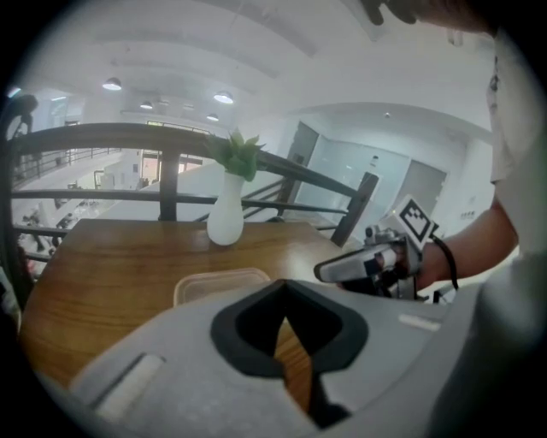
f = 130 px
(1) Could you work out the distance between the spot at 266,232 and the spot at 266,250? [meters] Number only.
Solution: 0.1
(2) Could you work out the distance between the spot at 391,200 and the spot at 191,180? [meters] Number only.
Solution: 4.0
(3) Could you work out the distance between the spot at 255,128 and the spot at 282,257? [meters] Number only.
Solution: 5.0
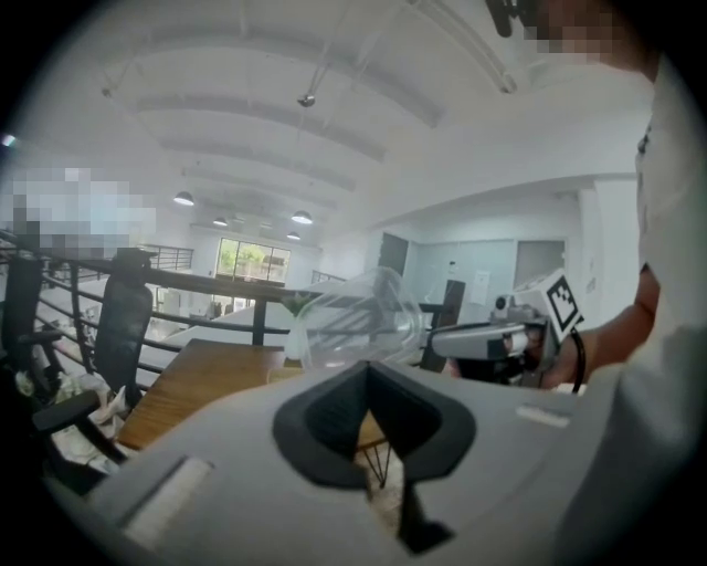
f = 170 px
(4) Could you work out the distance between the spot at 407,254 and the spot at 221,308? [meters] Number only.
Solution: 8.3
(5) Could you work out the distance between the spot at 322,135 and the spot at 338,185? [meters] Number only.
Solution: 1.8
(6) Could you work out the distance between the spot at 320,178 and the spot at 268,262? [meters] Number only.
Solution: 4.1
